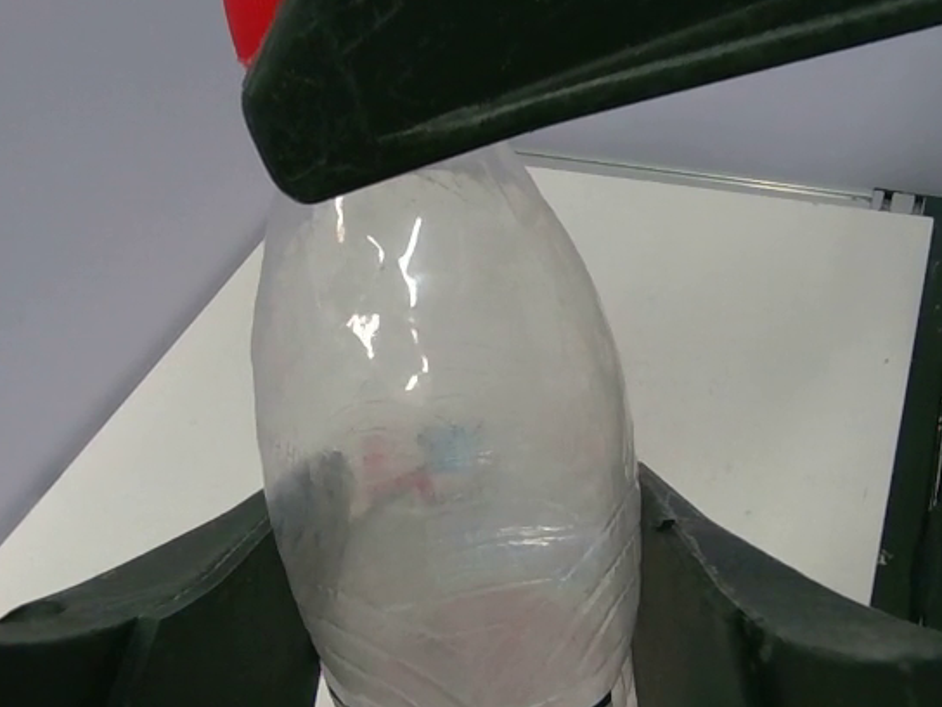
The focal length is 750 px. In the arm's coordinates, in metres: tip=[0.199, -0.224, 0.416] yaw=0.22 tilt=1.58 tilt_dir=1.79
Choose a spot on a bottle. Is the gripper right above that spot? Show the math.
Bottle: pixel (447, 432)
Going straight down, the gripper lands at: (480, 473)
Error right in the image ≈ 0.003 m
Error up in the image ≈ -0.018 m (measured in the arm's xy plane; from this camera angle, the point appears above the landing spot)
Image right, in the arm's axes = (cos(yaw), sin(yaw)) = (cos(0.22), sin(0.22)) = (0.976, 0.218)
Image up, in the arm's axes = (-sin(yaw), cos(yaw)) = (-0.218, 0.976)
Move = error right × image right + error up × image up = 0.003 × (0.976, 0.218) + (-0.018) × (-0.218, 0.976) = (0.007, -0.017) m
Goal = tip + move = (0.199, -0.224) + (0.007, -0.017) = (0.206, -0.241) m
Distance to move = √(0.007² + (-0.017)²) = 0.018 m
Lined up (within 0.02 m)? 0.018 < 0.02, so yes
